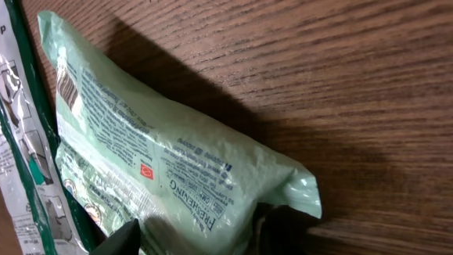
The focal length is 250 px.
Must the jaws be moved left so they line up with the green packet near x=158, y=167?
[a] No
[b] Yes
b
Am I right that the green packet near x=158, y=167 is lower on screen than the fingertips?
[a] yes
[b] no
b
